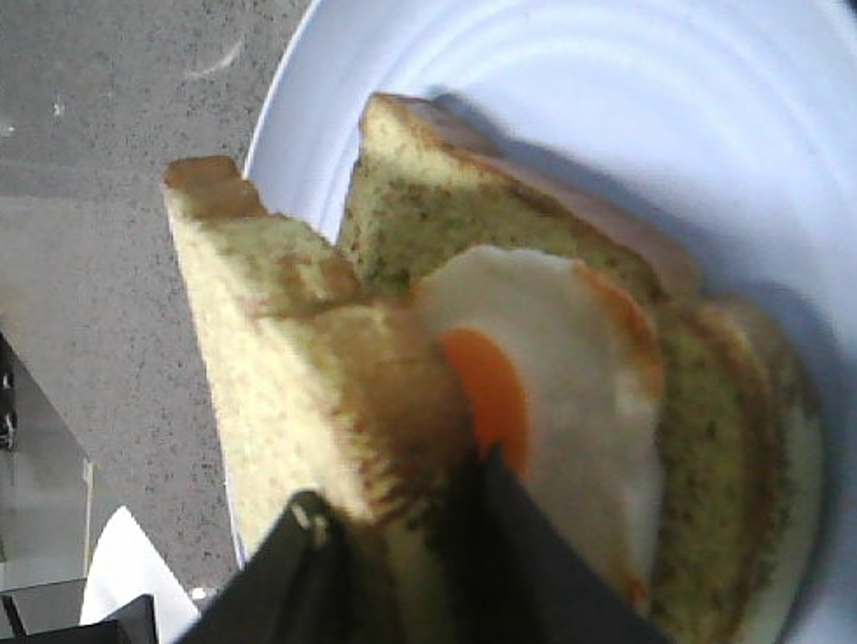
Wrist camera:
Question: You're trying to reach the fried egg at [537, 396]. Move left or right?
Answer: right

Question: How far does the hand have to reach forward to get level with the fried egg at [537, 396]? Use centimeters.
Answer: 3.2 cm

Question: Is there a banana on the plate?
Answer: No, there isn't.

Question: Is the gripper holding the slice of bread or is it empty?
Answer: Holding the bread

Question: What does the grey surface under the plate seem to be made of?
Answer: It seems to be made of speckled stone or a stone-like material.

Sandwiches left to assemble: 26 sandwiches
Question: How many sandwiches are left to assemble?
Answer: There are 26 sandwiches left to assemble.

